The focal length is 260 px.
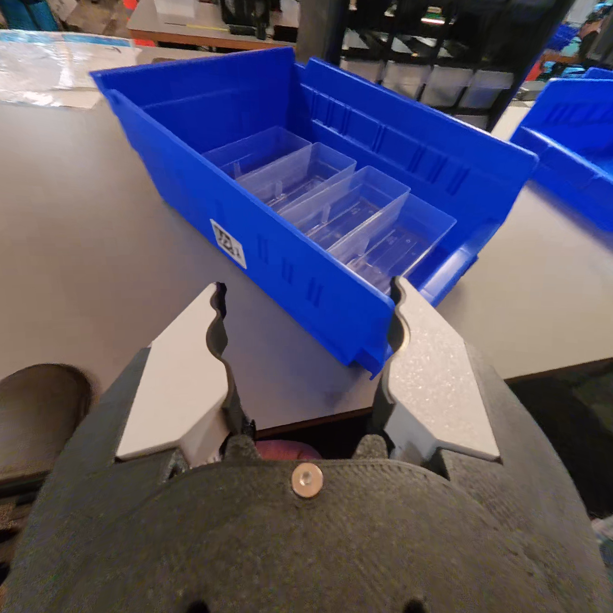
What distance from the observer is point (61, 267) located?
0.710 ft

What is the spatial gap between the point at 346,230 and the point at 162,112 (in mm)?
195

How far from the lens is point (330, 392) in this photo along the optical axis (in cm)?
18.5

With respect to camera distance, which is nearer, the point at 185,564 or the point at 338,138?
the point at 185,564

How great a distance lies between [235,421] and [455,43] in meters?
0.440

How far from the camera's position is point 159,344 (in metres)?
0.089

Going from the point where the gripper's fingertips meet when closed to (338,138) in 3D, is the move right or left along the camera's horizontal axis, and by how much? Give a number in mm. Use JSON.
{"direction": "right", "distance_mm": 35}

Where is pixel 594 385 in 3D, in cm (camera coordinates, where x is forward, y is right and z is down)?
(123.0, 137.8, 37.6)

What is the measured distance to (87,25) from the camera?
3.081 metres

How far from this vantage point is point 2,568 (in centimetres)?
13.0

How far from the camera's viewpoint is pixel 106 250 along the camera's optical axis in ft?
0.760

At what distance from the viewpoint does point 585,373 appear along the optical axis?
3.323 feet

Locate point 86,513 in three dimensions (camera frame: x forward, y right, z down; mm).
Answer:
(49, -42, 40)

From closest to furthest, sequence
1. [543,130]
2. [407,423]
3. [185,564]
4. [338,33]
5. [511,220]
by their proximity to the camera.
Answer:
[185,564]
[407,423]
[338,33]
[511,220]
[543,130]

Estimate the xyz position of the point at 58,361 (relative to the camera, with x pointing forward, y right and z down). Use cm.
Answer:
(17.5, -16.9, 3.8)

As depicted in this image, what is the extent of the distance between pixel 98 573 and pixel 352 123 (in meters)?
0.336

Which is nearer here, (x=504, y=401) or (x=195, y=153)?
(x=504, y=401)

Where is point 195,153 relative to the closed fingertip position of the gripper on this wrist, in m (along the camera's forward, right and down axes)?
(0.002, -0.067, -0.076)

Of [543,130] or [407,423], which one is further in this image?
[543,130]

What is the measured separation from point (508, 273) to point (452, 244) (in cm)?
7.7

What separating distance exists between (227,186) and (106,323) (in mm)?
141

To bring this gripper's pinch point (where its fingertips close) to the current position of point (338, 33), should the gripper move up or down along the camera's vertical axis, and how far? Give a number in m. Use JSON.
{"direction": "up", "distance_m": 0.252}

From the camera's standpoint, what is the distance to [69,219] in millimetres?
246

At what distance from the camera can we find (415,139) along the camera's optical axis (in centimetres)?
23.8

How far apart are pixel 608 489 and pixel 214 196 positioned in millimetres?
509

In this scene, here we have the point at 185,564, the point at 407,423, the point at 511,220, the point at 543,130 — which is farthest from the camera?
the point at 543,130

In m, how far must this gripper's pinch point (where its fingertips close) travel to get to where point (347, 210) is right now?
0.163
